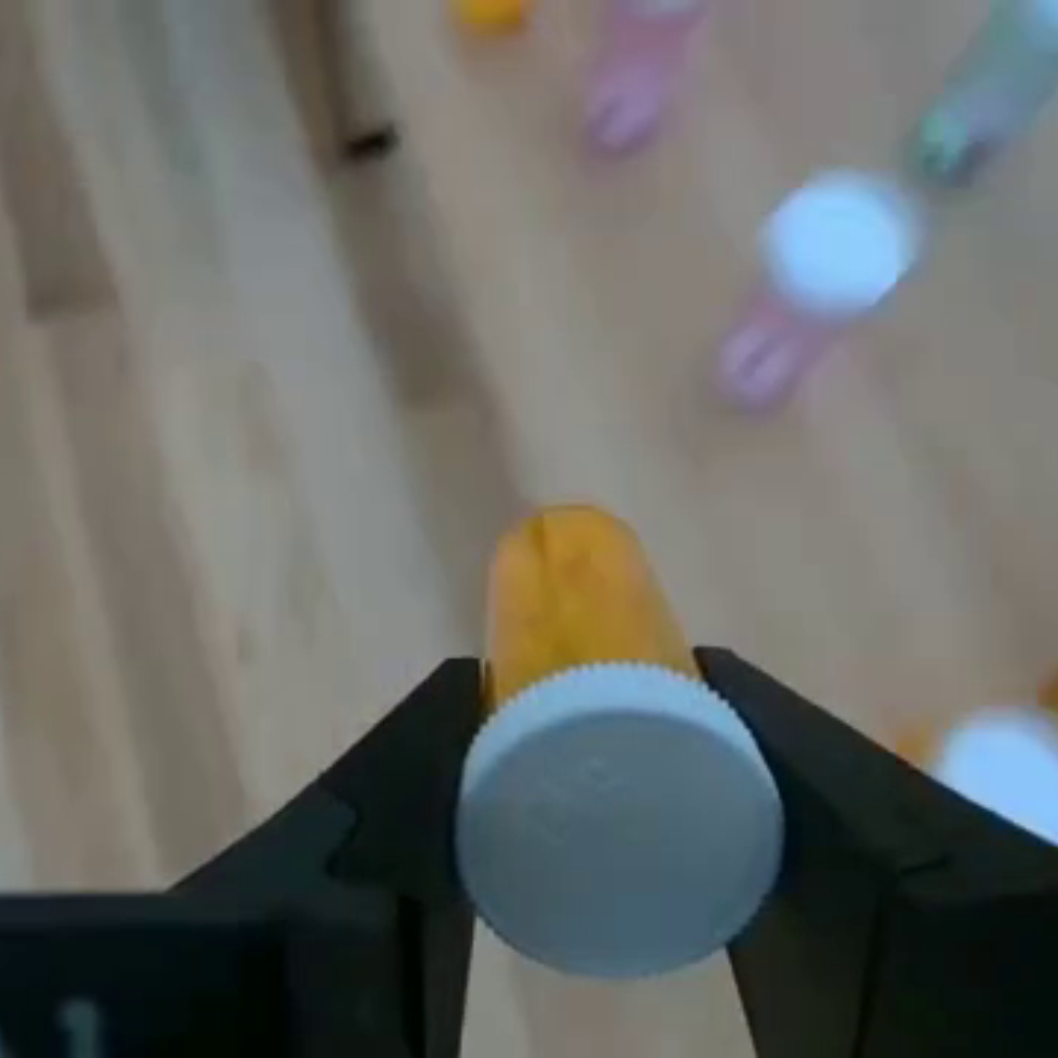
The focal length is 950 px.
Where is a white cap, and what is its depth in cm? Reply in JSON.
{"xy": [621, 794], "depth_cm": 7.3}
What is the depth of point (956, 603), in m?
0.226
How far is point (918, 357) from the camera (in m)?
0.240
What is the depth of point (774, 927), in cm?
7.9
